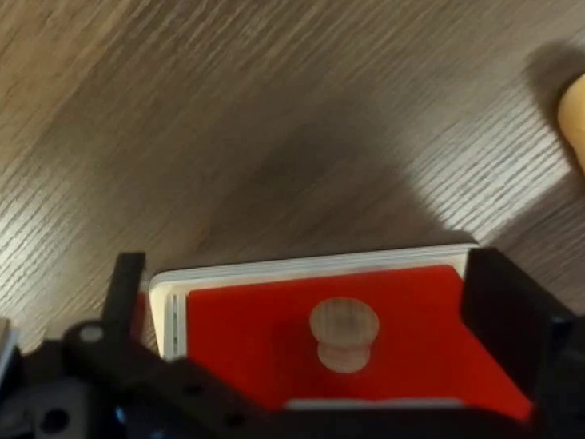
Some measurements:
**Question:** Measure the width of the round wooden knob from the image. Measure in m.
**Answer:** 0.024

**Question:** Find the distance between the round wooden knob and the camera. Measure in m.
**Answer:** 0.223

